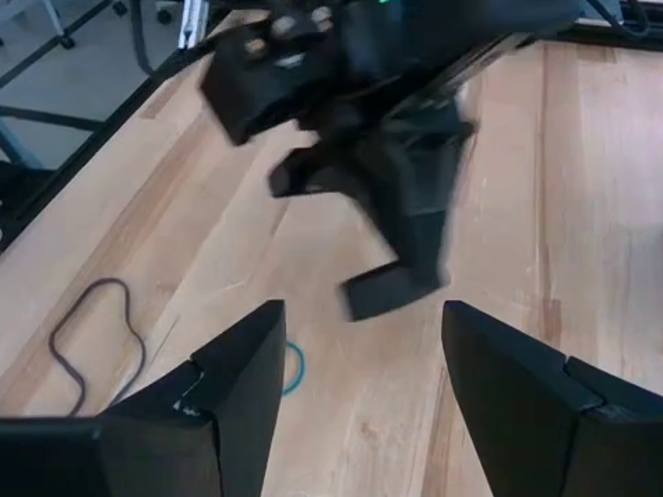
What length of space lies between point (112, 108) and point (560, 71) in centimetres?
190.5

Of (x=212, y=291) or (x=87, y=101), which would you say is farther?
(x=87, y=101)

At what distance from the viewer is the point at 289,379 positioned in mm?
262

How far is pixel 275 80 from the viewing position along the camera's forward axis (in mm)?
178

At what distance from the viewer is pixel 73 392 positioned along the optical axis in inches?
10.24

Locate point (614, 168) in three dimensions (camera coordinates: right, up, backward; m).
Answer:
(0.229, 0.065, -0.365)

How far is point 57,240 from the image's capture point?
335mm

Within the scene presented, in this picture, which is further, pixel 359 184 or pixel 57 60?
pixel 57 60

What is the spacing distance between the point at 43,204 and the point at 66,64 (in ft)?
7.38

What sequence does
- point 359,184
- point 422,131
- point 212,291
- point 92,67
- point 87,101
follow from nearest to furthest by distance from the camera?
point 422,131 → point 359,184 → point 212,291 → point 87,101 → point 92,67

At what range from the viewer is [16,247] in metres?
0.33

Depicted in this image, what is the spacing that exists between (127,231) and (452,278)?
0.779 ft

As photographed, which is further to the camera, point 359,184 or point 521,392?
point 359,184

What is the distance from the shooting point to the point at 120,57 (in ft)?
7.16

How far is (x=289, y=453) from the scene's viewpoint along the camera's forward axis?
9.31 inches

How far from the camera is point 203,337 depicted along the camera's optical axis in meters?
0.28

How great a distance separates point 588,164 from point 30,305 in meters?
0.43

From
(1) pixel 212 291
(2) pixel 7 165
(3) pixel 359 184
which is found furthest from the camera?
(2) pixel 7 165

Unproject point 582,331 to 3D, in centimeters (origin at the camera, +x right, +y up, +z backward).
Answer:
(15.2, -5.0, -27.5)

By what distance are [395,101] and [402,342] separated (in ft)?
0.47

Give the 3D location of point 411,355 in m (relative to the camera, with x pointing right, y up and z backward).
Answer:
(0.047, -0.063, -0.269)

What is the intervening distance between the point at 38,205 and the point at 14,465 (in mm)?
388

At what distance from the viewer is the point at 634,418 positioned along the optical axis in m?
0.06
